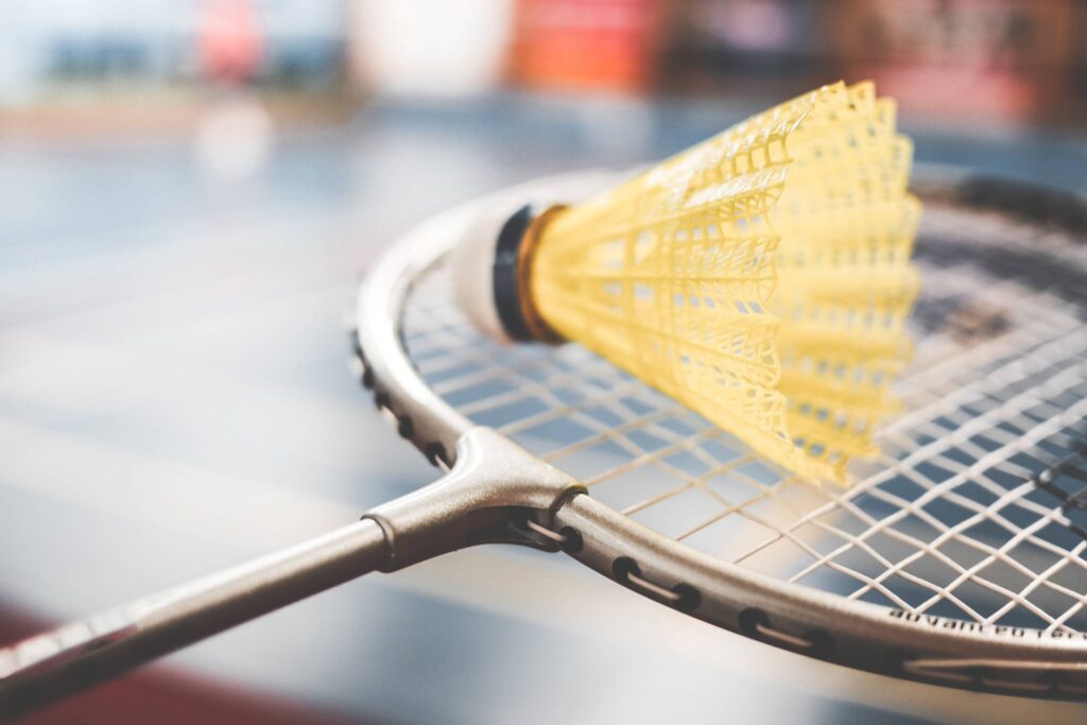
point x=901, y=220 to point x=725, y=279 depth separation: 2.4in
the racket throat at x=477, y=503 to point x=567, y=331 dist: 2.7in
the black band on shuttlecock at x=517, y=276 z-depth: 11.2in
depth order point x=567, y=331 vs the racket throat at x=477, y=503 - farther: Point x=567, y=331
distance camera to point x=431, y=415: 10.1in
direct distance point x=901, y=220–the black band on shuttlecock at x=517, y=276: 3.5in
